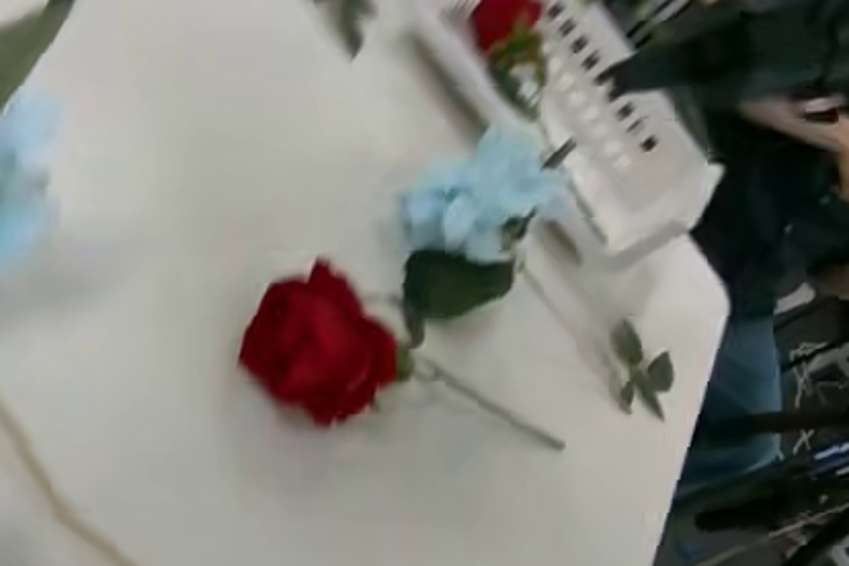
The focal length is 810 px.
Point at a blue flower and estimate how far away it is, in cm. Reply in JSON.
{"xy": [472, 210], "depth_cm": 60.6}
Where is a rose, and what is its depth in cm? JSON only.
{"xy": [314, 343], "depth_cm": 43.3}
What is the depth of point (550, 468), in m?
0.643
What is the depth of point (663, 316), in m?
0.962
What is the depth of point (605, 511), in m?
0.672
